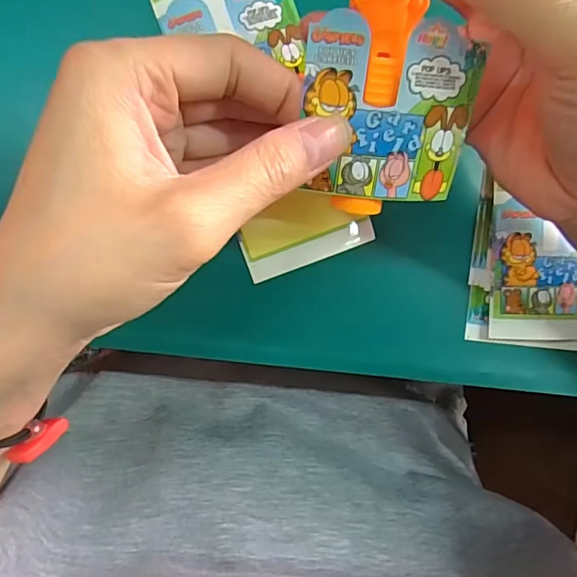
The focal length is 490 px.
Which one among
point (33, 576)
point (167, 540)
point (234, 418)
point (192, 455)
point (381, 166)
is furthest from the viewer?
point (234, 418)

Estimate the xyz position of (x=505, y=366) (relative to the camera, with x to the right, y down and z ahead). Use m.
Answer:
(0.112, 0.040, 0.249)

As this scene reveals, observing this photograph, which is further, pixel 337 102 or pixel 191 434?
pixel 191 434

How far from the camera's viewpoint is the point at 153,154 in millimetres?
143

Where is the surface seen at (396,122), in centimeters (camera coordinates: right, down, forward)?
(3.6, -5.6, 16.5)

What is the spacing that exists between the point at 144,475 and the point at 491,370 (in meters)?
0.20

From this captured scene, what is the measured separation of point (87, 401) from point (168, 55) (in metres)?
0.25

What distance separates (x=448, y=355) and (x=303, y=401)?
12.5 cm

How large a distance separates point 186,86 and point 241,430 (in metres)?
0.23

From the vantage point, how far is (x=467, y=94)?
0.542ft

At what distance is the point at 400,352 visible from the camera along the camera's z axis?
0.24 meters

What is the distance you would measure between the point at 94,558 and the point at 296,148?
23.0 cm

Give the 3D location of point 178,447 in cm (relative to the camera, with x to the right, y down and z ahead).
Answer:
(-6.7, 9.8, 29.7)

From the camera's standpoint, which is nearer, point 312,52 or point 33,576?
point 312,52

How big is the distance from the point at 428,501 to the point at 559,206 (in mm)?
217

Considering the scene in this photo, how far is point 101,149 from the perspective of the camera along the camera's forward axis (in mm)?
132

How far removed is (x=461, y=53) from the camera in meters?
0.16

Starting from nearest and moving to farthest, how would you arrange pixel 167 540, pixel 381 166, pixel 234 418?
pixel 381 166
pixel 167 540
pixel 234 418

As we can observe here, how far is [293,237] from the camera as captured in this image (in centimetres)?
23.5

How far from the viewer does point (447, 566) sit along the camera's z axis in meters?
0.28

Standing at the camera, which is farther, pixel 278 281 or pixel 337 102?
pixel 278 281

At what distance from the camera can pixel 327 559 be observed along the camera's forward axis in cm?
26.9

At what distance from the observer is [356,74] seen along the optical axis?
159 mm
